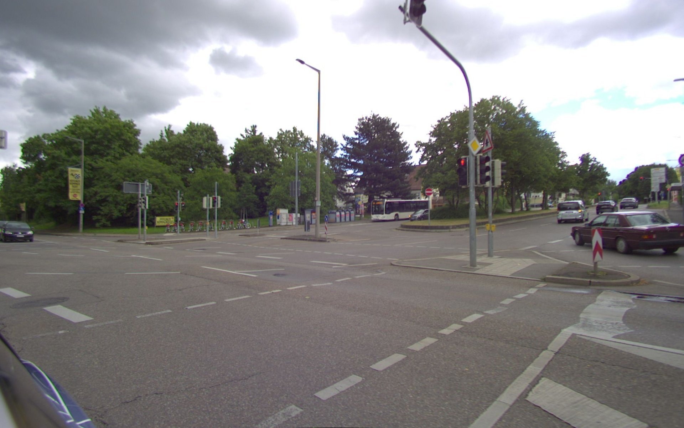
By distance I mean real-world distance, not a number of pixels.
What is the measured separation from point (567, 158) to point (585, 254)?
47.4 m

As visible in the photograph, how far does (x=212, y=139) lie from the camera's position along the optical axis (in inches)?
2266

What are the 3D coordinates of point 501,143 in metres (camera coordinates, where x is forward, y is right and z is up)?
(32.26, 14.92, 6.10)

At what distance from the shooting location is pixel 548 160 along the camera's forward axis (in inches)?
1359

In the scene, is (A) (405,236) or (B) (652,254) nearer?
(B) (652,254)

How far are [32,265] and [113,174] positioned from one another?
126 feet

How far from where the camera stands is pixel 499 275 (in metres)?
8.24

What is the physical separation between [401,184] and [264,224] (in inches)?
1097

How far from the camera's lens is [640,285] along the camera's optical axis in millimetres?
6891

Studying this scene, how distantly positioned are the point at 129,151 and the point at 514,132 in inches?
1893

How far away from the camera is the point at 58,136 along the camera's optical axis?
43994 mm

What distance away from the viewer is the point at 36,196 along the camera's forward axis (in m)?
45.6

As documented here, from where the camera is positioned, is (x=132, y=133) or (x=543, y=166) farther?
(x=132, y=133)

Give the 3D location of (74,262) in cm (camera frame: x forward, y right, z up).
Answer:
(1147, -844, -155)

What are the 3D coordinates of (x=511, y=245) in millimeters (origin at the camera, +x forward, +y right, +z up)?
(13664, 6704, -1240)

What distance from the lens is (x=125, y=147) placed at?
4894cm

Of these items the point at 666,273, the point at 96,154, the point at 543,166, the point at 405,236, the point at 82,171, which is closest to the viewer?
the point at 666,273

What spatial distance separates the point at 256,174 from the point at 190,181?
33.3 ft

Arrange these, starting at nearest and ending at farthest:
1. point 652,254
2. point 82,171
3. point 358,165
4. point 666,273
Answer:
point 666,273, point 652,254, point 82,171, point 358,165

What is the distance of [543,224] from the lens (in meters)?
26.7

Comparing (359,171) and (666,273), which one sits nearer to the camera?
(666,273)

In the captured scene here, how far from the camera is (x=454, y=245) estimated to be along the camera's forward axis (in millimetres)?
14979

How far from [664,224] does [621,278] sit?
5011 millimetres
